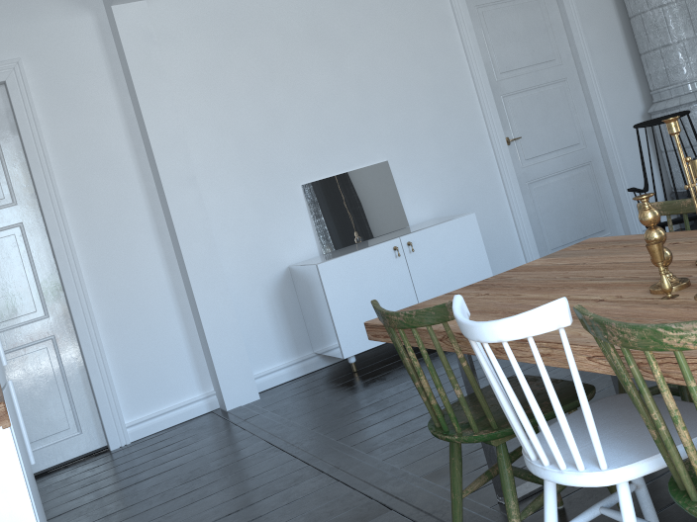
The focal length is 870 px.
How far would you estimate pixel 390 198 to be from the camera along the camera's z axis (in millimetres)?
6277

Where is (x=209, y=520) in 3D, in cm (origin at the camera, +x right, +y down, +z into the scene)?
(-57, 106, 376)

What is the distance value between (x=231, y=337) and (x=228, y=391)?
0.33 meters

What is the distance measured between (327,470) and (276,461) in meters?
0.44

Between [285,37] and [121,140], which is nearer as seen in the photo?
[121,140]

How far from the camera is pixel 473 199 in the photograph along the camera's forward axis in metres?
6.58

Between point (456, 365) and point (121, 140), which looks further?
point (121, 140)

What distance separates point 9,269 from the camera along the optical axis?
537cm

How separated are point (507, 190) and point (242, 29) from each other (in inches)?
92.7

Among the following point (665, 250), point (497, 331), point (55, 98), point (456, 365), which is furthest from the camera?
point (55, 98)

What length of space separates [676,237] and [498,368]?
116cm

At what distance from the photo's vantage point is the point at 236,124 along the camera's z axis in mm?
5874

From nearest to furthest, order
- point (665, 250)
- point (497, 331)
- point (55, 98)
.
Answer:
point (497, 331) → point (665, 250) → point (55, 98)

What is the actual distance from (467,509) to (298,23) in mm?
3986

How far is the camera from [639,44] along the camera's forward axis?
22.9ft

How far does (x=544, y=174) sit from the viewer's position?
22.6 feet

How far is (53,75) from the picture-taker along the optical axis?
542 cm

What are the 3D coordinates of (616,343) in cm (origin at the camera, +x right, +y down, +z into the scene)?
(50, 15, 165)

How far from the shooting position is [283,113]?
6.00m

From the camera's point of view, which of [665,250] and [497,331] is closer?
[497,331]

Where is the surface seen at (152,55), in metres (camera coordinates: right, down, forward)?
(-1.24, -1.30, 5.46)

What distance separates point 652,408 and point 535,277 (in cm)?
129

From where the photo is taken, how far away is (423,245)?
18.9ft
